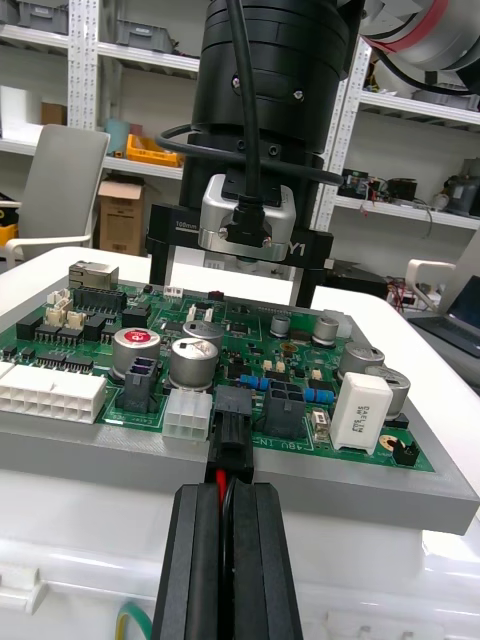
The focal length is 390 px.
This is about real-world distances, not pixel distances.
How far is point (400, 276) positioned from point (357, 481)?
294.0 cm

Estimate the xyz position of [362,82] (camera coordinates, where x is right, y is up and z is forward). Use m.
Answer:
(0.667, 1.254, 2.060)

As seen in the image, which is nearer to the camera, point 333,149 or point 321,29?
point 321,29

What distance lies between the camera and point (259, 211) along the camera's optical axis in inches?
5.82

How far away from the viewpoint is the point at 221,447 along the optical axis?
0.367 feet

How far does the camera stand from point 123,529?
0.435 ft

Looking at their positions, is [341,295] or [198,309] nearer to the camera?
[198,309]

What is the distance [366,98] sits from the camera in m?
2.151

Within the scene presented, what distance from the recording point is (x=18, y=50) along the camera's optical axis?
2.155m

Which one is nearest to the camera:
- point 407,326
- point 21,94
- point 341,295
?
point 407,326

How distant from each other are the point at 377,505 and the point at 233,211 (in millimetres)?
113

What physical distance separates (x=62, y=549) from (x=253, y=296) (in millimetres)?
597

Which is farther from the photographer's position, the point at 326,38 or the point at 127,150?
the point at 127,150

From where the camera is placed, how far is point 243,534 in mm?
86

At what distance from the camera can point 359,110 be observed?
2.510 m

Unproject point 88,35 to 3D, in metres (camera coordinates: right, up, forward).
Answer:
(-0.748, 1.432, 1.959)

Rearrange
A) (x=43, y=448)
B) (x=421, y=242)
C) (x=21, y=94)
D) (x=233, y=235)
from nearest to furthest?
(x=43, y=448)
(x=233, y=235)
(x=21, y=94)
(x=421, y=242)

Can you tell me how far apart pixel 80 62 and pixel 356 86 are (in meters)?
1.444

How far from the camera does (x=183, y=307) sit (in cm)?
23.7

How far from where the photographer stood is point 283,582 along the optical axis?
0.077 meters

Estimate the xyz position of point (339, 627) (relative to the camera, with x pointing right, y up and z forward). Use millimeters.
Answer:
(35, -106, 133)

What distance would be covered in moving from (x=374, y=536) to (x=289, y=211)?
0.415ft

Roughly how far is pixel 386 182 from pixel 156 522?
2.859 metres
